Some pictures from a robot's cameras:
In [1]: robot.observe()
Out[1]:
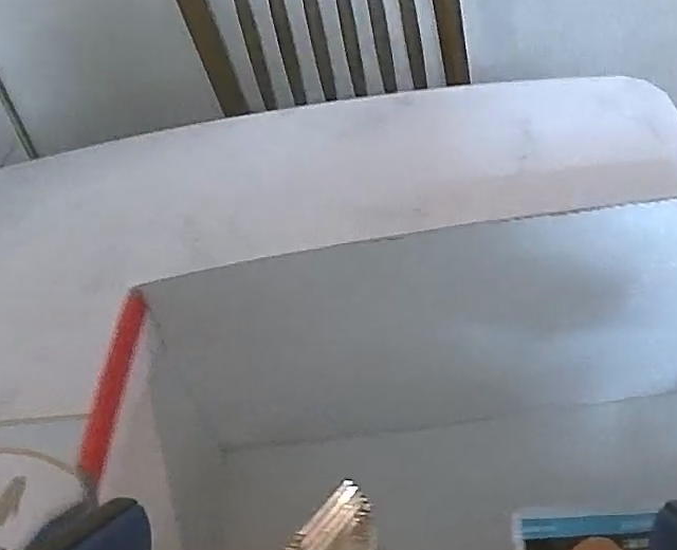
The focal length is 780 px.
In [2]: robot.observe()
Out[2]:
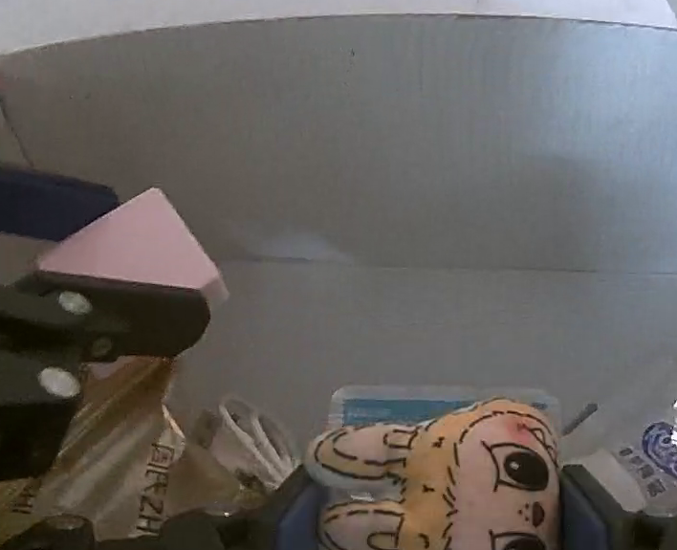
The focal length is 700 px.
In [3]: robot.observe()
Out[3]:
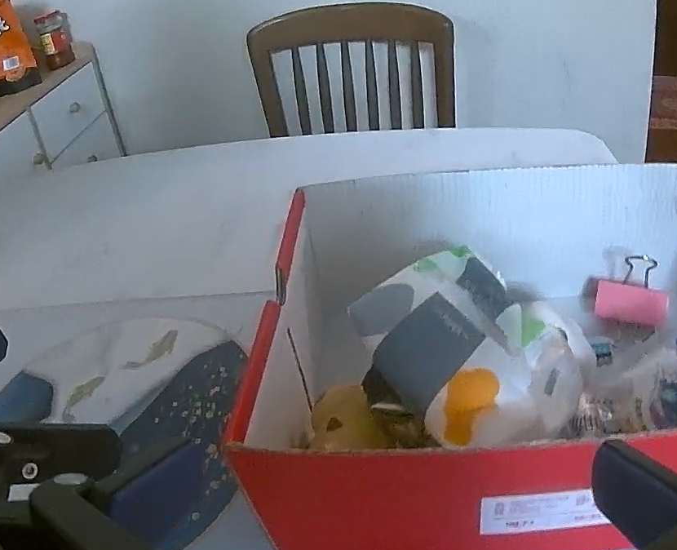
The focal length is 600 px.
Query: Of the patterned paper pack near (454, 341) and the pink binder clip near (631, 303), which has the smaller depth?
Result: The patterned paper pack
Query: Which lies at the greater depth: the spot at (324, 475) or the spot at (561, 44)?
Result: The spot at (561, 44)
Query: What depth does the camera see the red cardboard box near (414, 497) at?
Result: 0.238m
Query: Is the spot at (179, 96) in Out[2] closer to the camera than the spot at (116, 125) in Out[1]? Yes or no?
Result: Yes
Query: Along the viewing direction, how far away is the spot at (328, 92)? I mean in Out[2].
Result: 0.220m
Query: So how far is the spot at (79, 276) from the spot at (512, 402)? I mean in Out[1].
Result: 0.326m
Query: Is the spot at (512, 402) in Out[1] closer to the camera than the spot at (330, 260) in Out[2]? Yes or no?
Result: No
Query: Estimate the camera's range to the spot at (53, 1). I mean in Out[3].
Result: 1.274m
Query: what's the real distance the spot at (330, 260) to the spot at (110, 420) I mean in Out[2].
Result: 0.122m
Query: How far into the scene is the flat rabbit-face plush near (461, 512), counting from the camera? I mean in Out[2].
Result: 0.122m
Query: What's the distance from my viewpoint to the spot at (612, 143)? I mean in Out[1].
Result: 0.495m
